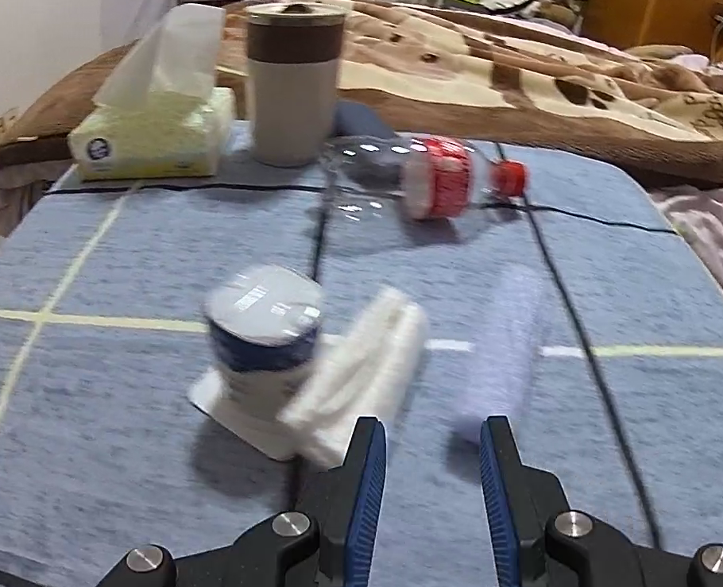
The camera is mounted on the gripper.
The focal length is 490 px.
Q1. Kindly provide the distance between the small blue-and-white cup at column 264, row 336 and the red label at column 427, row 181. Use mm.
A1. 188 millimeters

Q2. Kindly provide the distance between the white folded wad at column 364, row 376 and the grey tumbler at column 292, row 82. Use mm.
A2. 263 millimeters

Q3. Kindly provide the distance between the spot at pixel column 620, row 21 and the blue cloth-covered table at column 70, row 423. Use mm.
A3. 2472 millimeters

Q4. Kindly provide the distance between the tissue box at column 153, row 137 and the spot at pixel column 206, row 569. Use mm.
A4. 366 millimeters

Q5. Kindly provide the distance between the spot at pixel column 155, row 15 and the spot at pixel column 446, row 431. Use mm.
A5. 2350 millimeters

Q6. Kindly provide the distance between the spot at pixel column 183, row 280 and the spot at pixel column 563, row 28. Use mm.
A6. 2445 millimeters

